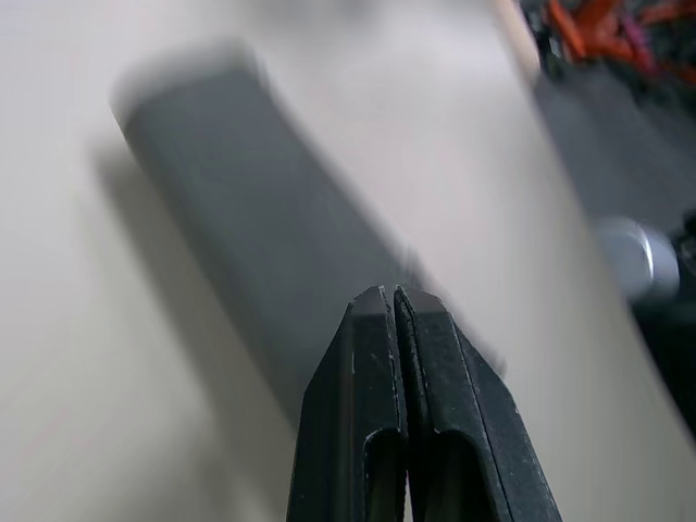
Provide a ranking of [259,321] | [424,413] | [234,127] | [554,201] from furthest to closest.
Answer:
1. [554,201]
2. [234,127]
3. [259,321]
4. [424,413]

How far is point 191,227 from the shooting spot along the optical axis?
13.6 centimetres

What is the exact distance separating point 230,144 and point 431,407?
0.116m

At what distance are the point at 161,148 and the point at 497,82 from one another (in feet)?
0.694

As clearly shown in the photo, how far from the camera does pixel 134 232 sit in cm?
16.2

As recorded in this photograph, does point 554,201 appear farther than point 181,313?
Yes

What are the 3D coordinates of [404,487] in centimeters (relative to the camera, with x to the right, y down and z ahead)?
(0.8, 3.3, 6.2)

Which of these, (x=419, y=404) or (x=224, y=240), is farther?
(x=224, y=240)

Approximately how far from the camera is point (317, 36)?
0.797ft

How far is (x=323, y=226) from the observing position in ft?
0.451

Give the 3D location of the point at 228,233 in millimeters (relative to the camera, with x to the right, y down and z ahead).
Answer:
(-36, -9, 131)

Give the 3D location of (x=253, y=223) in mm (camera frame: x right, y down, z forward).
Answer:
(-29, -12, 134)

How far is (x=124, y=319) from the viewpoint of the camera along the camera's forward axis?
0.145m

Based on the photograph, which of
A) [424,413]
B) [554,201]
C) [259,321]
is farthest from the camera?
[554,201]

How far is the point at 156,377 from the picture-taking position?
138 millimetres

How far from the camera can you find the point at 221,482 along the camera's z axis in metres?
0.127

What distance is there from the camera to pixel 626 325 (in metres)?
0.194

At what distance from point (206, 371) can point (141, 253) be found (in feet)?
0.170

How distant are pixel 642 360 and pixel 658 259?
192mm

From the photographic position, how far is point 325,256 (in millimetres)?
132

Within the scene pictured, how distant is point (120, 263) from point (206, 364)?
0.050 metres

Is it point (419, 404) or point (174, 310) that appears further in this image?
point (174, 310)

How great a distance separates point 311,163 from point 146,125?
59mm
